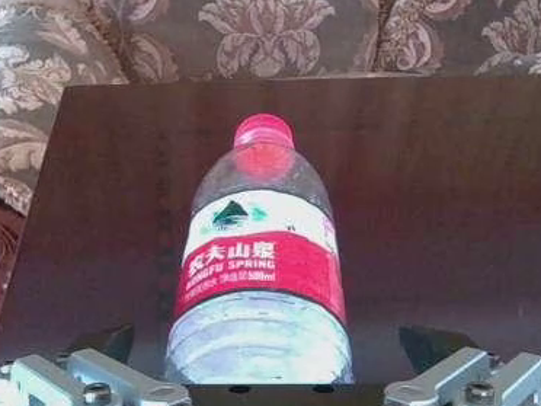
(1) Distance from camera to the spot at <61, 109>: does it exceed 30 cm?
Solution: yes
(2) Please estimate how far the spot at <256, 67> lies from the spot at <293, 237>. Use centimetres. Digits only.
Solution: 116.1
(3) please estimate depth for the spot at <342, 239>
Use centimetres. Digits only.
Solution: 30.5
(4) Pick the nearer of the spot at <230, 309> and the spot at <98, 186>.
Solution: spot at <230, 309>
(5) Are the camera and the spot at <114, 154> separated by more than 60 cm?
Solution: no
